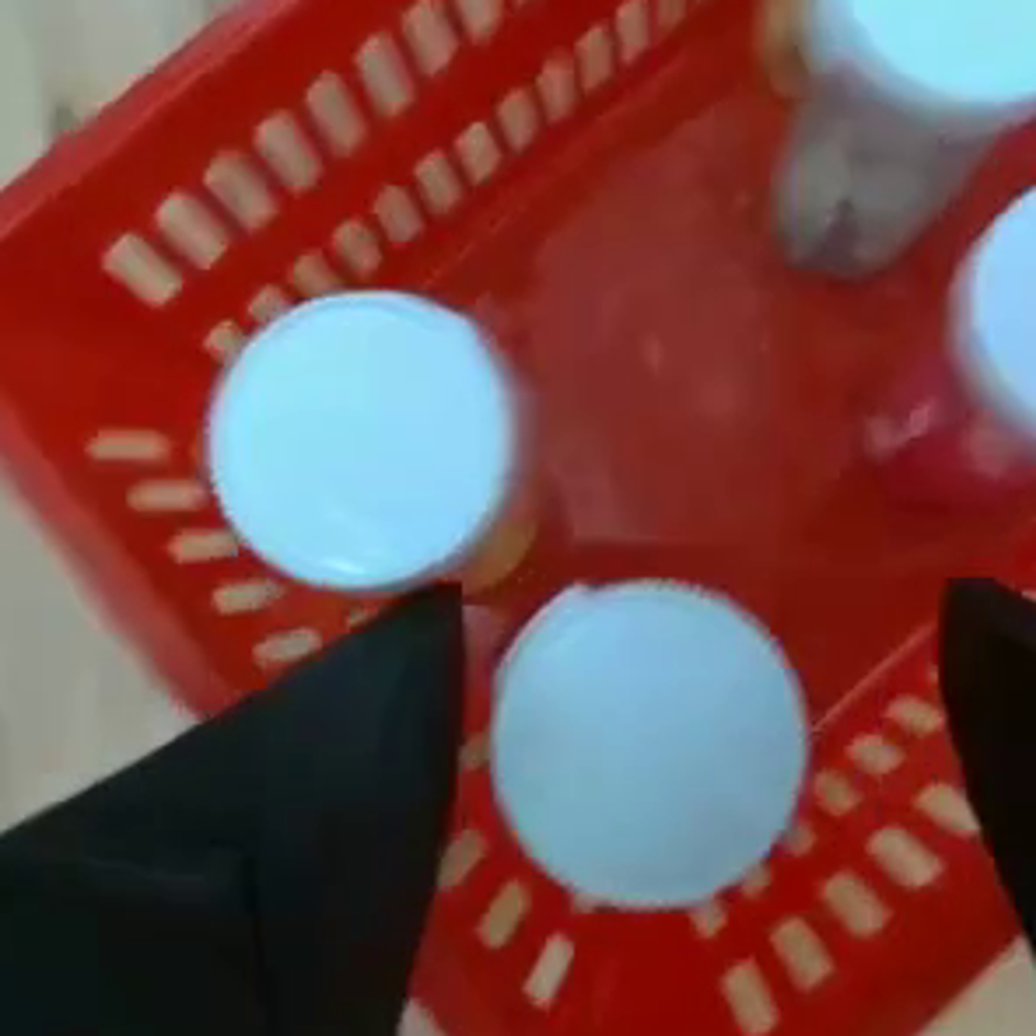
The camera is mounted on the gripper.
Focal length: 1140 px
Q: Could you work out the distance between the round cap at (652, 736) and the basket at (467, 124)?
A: About 3.4 inches.
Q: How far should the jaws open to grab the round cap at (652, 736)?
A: About 1.1 inches.
